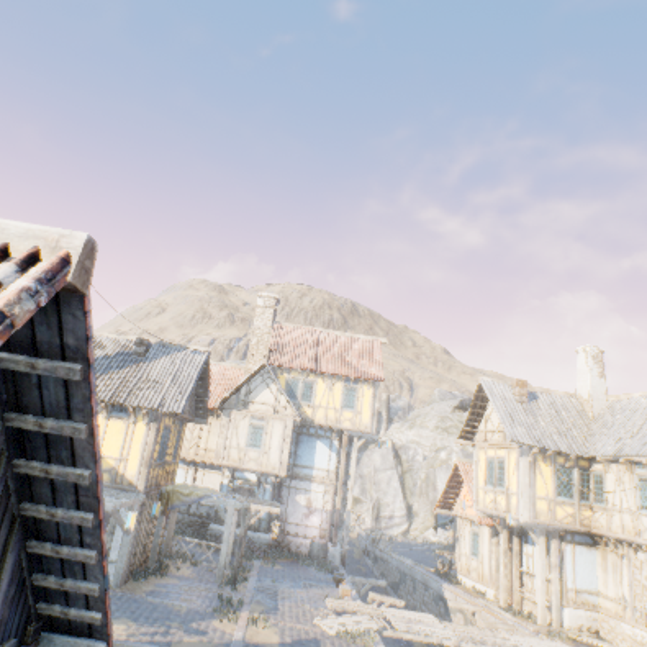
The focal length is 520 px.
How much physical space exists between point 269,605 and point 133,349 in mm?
10987

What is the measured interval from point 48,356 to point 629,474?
24387 mm

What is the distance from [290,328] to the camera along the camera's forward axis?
112 feet

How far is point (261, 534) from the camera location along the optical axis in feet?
95.0

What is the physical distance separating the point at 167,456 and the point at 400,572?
18942 mm

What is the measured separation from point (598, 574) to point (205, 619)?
17.0m

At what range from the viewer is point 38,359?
335 centimetres

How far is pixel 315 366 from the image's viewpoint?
31.6m

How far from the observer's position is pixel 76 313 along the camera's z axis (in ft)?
10.4

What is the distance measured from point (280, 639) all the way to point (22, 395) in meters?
15.5

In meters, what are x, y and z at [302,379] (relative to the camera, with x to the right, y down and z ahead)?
(-1.42, 3.18, 31.51)

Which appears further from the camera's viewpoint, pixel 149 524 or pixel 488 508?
pixel 488 508

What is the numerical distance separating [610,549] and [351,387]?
45.4 ft

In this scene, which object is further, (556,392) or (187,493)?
(556,392)

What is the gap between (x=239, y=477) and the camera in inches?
1176

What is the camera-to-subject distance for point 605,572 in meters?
24.2

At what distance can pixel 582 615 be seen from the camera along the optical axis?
23.9 metres

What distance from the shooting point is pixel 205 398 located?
25.1 m

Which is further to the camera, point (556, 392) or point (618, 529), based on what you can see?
point (556, 392)

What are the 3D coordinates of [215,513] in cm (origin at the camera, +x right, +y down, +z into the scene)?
(-605, 1021, 2938)

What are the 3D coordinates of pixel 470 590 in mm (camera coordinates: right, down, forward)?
(7374, 13594, 29711)

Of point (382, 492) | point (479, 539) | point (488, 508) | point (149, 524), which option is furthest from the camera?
point (382, 492)

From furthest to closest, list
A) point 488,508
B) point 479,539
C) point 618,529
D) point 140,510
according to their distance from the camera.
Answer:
1. point 479,539
2. point 488,508
3. point 618,529
4. point 140,510
